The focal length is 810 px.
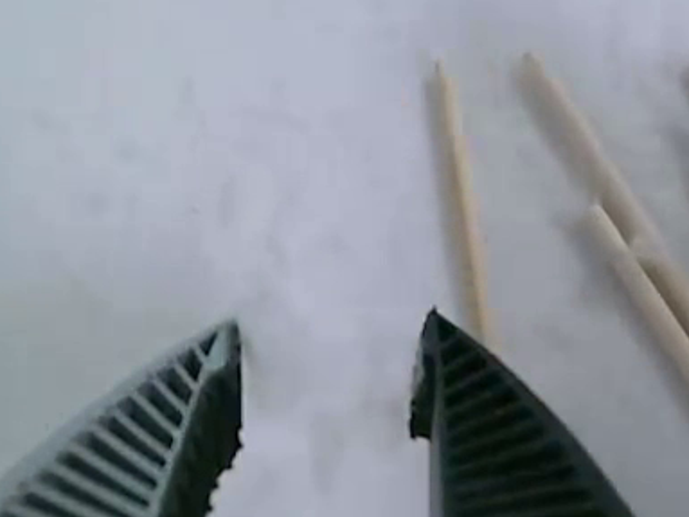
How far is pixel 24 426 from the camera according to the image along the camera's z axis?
0.21m

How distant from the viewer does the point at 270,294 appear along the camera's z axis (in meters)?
0.22

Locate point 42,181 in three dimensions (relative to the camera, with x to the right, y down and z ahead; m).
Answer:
(-0.089, -0.023, 0.233)

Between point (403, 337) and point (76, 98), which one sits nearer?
point (403, 337)

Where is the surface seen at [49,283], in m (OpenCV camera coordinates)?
(-0.082, 0.007, 0.223)

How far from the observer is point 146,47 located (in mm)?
243

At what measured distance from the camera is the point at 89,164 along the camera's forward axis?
0.23 meters

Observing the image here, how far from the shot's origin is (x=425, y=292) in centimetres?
21.4

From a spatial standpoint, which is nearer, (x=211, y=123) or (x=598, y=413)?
(x=598, y=413)

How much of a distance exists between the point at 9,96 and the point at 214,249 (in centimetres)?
8.5

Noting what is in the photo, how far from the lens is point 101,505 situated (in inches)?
3.62

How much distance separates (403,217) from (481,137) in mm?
31

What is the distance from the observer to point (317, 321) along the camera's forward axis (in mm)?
214

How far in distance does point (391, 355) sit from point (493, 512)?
117 mm

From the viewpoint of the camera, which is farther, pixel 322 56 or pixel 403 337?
pixel 322 56

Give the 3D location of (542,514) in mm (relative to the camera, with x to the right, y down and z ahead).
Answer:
(21, 28, 93)

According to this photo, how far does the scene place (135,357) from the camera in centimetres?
21.5

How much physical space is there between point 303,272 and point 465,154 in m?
0.06

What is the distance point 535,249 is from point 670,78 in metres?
0.06

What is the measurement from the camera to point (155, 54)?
242 millimetres

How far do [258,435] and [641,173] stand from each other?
0.12m
